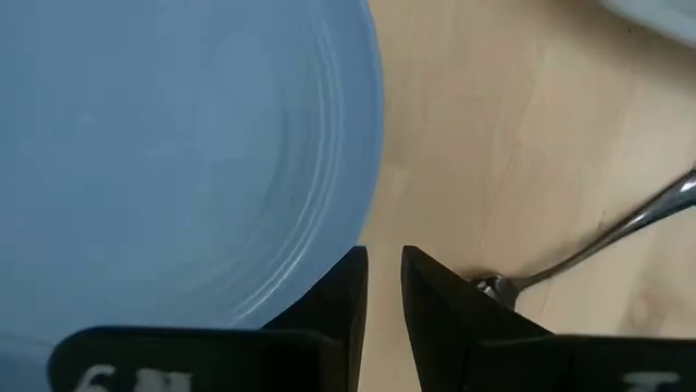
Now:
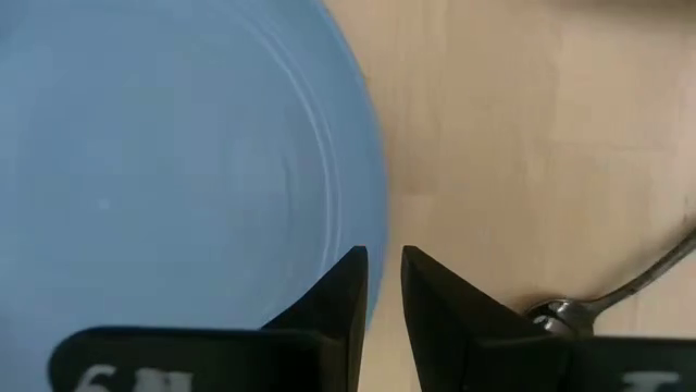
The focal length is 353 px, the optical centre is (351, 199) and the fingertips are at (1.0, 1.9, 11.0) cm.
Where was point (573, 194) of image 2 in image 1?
[523, 191]
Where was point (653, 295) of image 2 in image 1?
[562, 281]
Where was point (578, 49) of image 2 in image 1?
[554, 67]
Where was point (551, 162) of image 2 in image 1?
[513, 161]
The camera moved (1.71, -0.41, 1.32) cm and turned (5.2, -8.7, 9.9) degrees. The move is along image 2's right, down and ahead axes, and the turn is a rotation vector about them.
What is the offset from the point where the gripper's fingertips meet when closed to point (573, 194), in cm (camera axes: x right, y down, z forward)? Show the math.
In image 1: (523, 191)
Lens distortion: small
Corrected for the turn = (523, 191) rotated by (-5.2, 8.7, -9.9) degrees = (593, 187)
Disparity in x = 593 − 573 = 20 px
Pixels from centre = 593 − 351 = 242 px
Depth = (focal length × move right − pixels from centre × move ahead) ÷ disparity = (353 × 1.71 − 242 × 1.32) ÷ 20 = (603.63 − 319.44) ÷ 20 = 284.19 ÷ 20 = 14.2 cm
Right of the camera = (x − centre x) × depth ÷ focal length = (573 − 351) × 14.2 ÷ 353 = 8.9 cm
Down from the camera = (y − centre y) × depth ÷ focal length = (194 − 199) × 14.2 ÷ 353 = -0.2 cm
From the fingertips = (right, down, depth) − fingertips = (8.9, -0.2, 14.2) − (1.0, 1.9, 11.0) = (7.9, -2.1, 3.2) cm
Would the fingertips close on that exact spot? no
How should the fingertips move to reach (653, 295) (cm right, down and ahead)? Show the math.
In image 1: (562, 281)
Lens distortion: small, but the point shifts too little to triangulate reliably
Estimated depth ≈ 15.3 cm
Right of the camera ≈ 13.3 cm
Down from the camera ≈ 4.2 cm
From the fingertips = (right, down, depth) − fingertips = (13.3, 4.2, 15.3) − (1.0, 1.9, 11.0) = (12.3, 2.3, 4.3) cm
Would the fingertips close on that exact spot? no
